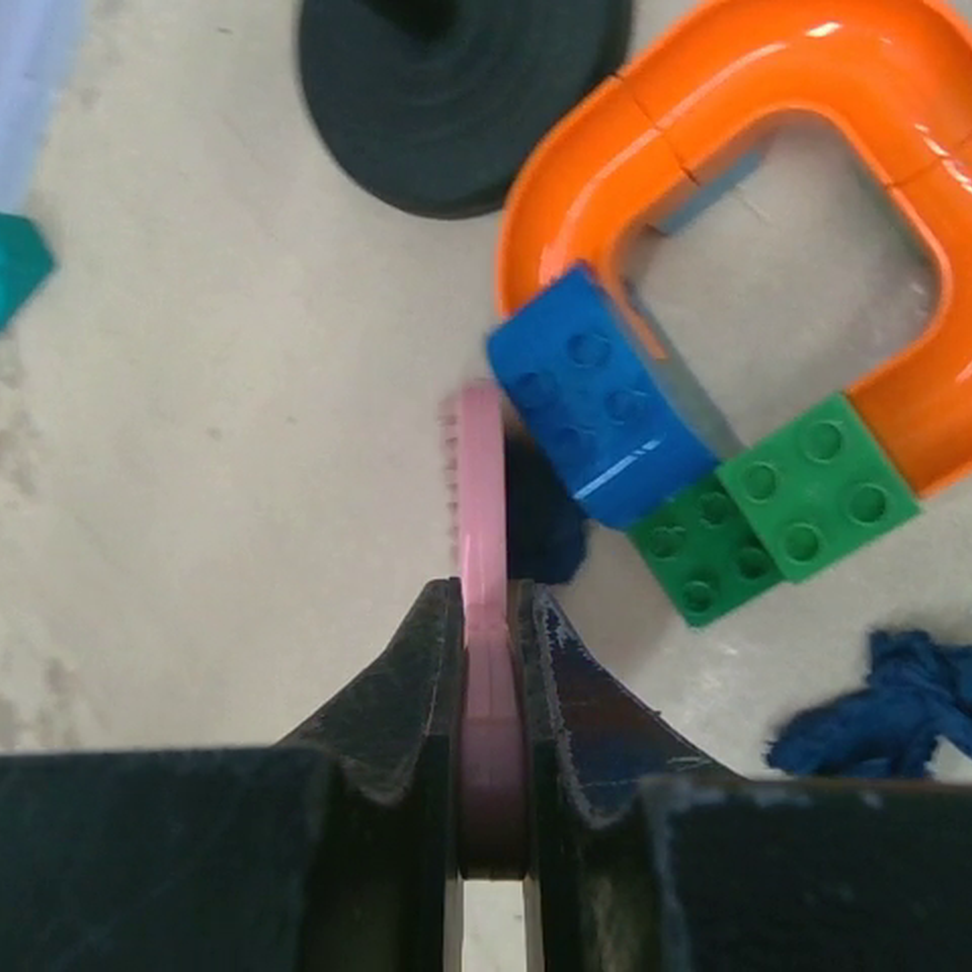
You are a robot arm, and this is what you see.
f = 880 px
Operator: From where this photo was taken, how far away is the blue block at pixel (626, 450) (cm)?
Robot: About 20.9 centimeters.
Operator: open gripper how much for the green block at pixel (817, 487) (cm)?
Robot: About 3.2 centimeters.
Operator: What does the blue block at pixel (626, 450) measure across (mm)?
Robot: About 31 millimeters.
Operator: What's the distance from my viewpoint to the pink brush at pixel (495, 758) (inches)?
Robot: About 4.0 inches.
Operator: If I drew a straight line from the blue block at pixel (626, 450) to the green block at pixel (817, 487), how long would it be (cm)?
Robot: About 4.4 centimeters.
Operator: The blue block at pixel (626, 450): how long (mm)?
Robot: About 57 millimeters.
